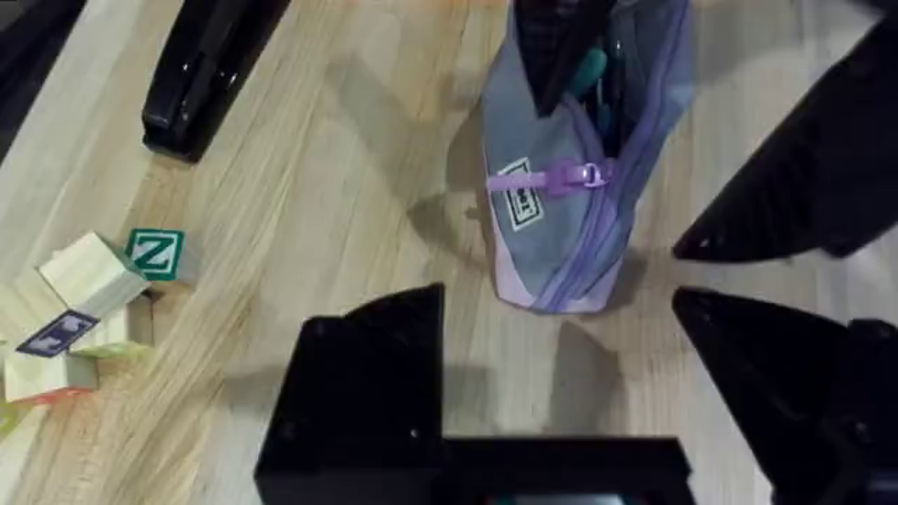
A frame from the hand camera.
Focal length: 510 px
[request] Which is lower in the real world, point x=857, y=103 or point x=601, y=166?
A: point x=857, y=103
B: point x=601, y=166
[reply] B
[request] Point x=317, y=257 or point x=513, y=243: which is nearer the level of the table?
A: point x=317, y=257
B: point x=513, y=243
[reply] A
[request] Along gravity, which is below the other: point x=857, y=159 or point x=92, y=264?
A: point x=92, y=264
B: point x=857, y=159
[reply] A
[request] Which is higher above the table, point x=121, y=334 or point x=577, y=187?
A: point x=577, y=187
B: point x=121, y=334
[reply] A
